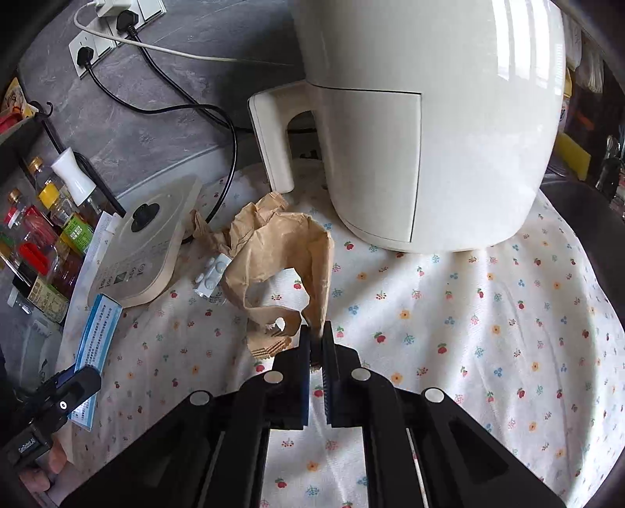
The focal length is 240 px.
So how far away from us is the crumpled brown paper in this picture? Around 12.4 centimeters
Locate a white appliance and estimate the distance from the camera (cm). (430, 129), 9.8 centimeters
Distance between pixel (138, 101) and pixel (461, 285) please Around 46.8 centimeters
